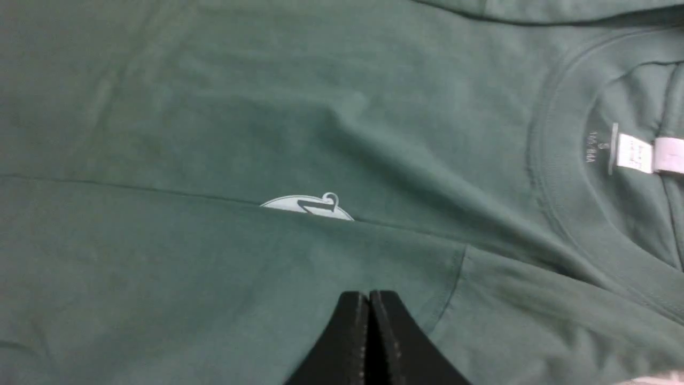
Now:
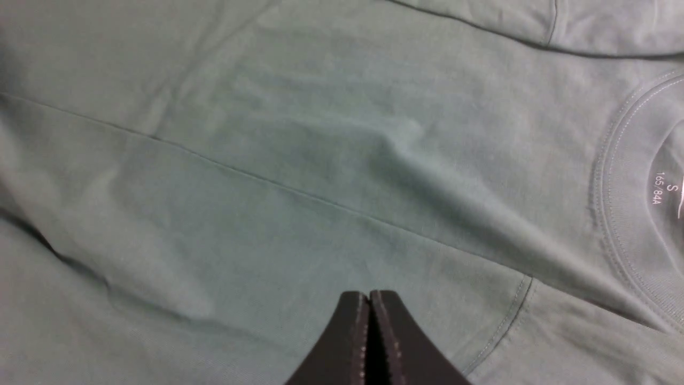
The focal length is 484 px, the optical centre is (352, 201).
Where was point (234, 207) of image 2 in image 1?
[184, 184]
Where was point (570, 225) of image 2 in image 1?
[509, 185]
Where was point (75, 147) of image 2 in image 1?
[18, 133]
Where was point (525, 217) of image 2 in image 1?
[467, 180]
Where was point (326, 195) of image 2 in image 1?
[276, 168]
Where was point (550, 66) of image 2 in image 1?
[487, 35]
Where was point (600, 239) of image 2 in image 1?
[538, 197]
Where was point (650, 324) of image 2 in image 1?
[584, 275]
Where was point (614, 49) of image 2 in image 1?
[545, 17]
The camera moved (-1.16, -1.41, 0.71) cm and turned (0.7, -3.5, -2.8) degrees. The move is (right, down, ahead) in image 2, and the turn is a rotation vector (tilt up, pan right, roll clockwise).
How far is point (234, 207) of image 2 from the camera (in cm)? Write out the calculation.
In image 1: (184, 184)
Lens distortion: small
Corrected for the turn = (184, 184) rotated by (-0.7, 3.5, 2.8) degrees = (217, 183)
Shift in y = 183 - 207 = -24 px
Pixels from centre = 183 - 201 = -18 px
Depth = (focal length · move down - pixels from centre · move ahead) / shift = (484 · (-1.41) - (-18) · 0.71) / (-24) = (-682.44 - (-12.78)) / (-24) = -669.66 / (-24) = 27.9 cm
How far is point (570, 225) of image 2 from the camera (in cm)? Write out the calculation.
In image 1: (509, 185)
Lens distortion: small
Corrected for the turn = (509, 185) rotated by (-0.7, 3.5, 2.8) degrees = (543, 199)
Shift in x = 543 - 570 = -27 px
Pixels from centre = 543 - 352 = 191 px
Depth = (focal length · move right - pixels from centre · move ahead) / shift = (484 · (-1.16) - 191 · 0.71) / (-27) = (-561.44 - 135.61) / (-27) = -697.05 / (-27) = 25.8 cm
